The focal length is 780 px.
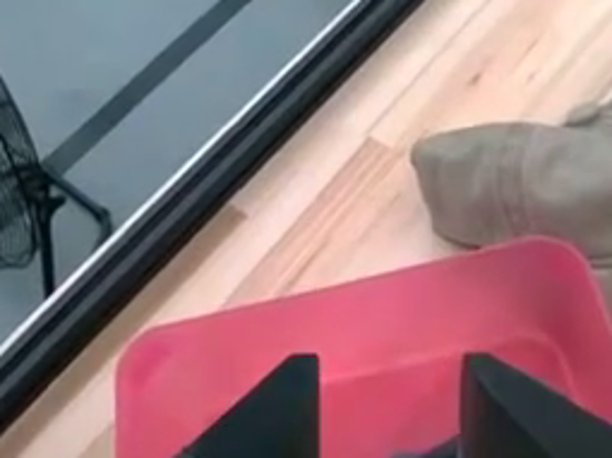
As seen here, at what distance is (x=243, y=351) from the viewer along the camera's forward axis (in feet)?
1.087

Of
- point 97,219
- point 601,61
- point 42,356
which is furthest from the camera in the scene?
point 97,219

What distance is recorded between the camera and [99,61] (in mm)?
1999

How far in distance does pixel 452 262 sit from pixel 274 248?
130mm

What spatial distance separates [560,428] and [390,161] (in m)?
0.353

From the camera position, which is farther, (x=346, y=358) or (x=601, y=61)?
(x=601, y=61)

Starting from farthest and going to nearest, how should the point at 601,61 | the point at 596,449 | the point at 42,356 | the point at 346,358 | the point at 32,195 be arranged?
1. the point at 32,195
2. the point at 601,61
3. the point at 42,356
4. the point at 346,358
5. the point at 596,449

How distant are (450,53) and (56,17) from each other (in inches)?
74.93

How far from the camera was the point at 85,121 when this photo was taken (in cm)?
188.6

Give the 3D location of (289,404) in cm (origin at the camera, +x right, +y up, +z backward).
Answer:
(-0.2, -2.0, -8.7)

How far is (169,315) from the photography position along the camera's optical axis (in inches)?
15.84

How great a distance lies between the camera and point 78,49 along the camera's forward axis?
2043 mm

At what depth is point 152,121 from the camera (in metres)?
1.832

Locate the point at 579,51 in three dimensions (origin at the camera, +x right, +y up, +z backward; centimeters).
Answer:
(15.5, 10.0, -44.0)

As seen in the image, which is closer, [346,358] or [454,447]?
[454,447]

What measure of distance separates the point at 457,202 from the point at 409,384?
0.086 metres

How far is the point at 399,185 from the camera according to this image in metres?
0.415

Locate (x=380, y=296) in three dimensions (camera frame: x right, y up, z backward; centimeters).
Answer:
(3.0, -2.7, -31.4)

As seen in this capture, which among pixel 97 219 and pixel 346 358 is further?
pixel 97 219

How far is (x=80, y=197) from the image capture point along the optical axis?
5.546 feet

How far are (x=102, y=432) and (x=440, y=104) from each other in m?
0.252

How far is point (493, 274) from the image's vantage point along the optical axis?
0.311m

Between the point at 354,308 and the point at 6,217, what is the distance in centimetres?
119.5
